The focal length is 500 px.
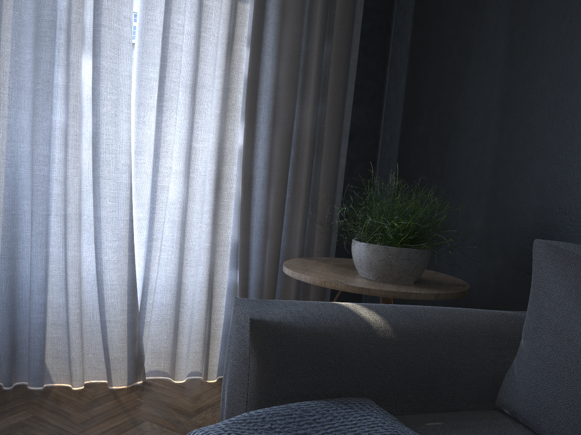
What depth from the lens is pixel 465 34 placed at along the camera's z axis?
6.18ft

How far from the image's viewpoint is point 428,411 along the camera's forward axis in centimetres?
107

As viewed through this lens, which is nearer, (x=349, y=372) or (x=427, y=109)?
(x=349, y=372)

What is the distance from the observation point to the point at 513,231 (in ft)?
5.16

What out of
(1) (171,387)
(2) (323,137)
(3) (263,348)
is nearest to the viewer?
(3) (263,348)

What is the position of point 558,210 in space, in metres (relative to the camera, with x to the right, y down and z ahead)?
(0.75, -0.04, 1.41)

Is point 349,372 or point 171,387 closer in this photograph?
point 349,372

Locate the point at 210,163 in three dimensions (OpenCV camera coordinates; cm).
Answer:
(-34, -26, 210)

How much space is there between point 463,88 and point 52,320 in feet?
5.89

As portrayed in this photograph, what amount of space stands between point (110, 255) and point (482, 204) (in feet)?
4.53

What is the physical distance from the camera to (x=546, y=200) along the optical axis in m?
1.45

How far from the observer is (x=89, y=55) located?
192cm

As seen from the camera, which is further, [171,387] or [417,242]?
[171,387]

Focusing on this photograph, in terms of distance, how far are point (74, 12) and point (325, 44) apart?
1012 mm

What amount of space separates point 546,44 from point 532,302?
890 millimetres

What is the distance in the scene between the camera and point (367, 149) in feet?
8.14

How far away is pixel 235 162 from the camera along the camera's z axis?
2.08m

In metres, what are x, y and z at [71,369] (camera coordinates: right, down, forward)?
(-0.84, 0.56, 1.94)

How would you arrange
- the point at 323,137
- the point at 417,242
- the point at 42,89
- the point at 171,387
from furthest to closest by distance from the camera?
the point at 323,137 → the point at 171,387 → the point at 42,89 → the point at 417,242

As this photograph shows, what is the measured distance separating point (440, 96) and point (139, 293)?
1461 mm

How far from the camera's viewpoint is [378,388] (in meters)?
1.04

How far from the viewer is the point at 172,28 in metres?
1.96

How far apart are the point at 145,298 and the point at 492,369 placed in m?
1.38
